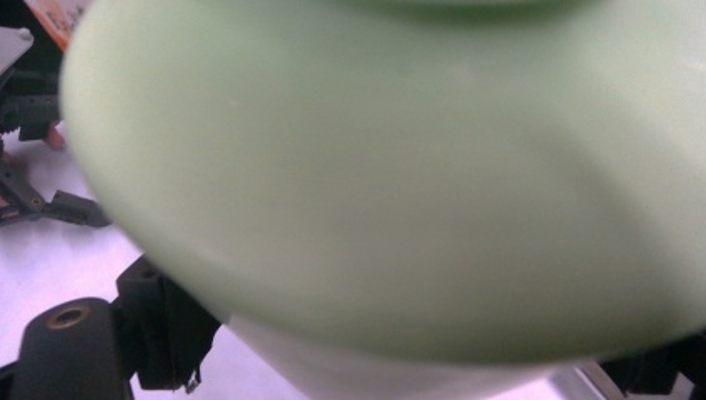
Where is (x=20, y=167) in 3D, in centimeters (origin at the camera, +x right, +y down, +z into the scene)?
(-28.5, -2.7, 30.9)

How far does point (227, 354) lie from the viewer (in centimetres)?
22.5

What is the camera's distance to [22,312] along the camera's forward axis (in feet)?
0.794

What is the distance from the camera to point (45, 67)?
283 millimetres

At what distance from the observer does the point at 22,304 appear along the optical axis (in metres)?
0.245

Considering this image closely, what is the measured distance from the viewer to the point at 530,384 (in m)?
0.212

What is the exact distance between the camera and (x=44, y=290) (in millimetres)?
250

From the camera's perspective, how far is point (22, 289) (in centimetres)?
25.1

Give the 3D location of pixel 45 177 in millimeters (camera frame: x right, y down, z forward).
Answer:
(-258, -18, 302)

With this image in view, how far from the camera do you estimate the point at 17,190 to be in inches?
9.29

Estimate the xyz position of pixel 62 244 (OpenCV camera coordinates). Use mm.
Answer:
(-218, 34, 270)

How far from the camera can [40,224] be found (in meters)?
0.280
